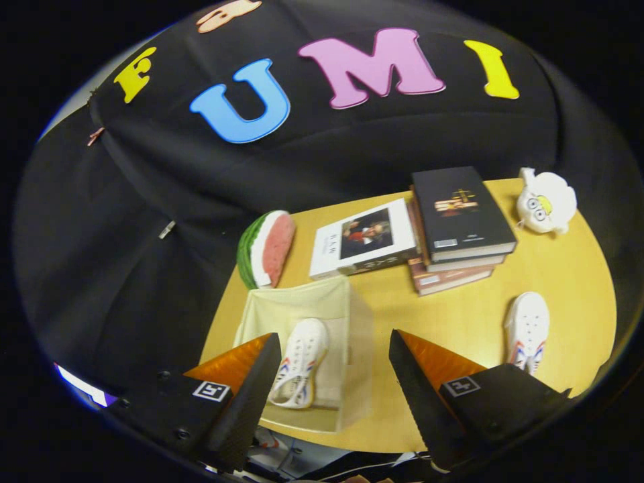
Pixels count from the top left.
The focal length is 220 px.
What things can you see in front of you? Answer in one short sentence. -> I can see a yellowish table with books, a watermelon-slice-like object, a cream-coloured bin, two white shoes and a white plush-like toy, with colourful letters on a black cloth behind.
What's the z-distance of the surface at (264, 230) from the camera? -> About 24.7 inches.
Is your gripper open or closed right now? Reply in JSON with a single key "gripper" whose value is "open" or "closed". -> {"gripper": "open"}
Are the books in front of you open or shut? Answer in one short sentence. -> The books are shut.
